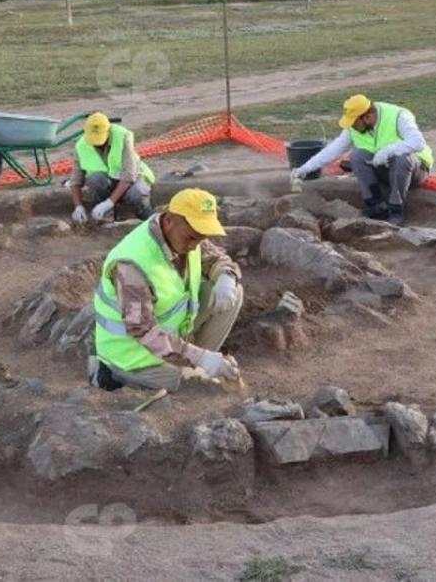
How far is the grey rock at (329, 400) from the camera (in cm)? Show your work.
Edges: (308, 406), (355, 406)
True span ≈ 21.5 cm
Apparent span = 355 - 308 = 47 px
Focal length ≈ 1030 px
Distance from the camera = focal length × true span / apparent span = 1030 × 21.5 / 47 = 471.2 cm
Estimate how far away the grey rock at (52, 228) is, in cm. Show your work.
Edges: (27, 226), (70, 226)
True span ≈ 35.3 cm
Apparent span = 70 - 27 = 43 px
Distance from the camera = focal length × true span / apparent span = 1030 × 35.3 / 43 = 845.6 cm
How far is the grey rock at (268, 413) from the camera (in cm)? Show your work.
Edges: (239, 414), (303, 409)
True span ≈ 28.4 cm
Apparent span = √((303 - 239)² + (414 - 409)²) = 64 px
Distance from the camera = focal length × true span / apparent span = 1030 × 28.4 / 64 = 457.1 cm
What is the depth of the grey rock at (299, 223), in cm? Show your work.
Edges: (276, 221), (321, 232)
True span ≈ 34.9 cm
Apparent span = √((321 - 276)² + (232 - 221)²) = 46 px
Distance from the camera = focal length × true span / apparent span = 1030 × 34.9 / 46 = 781.5 cm
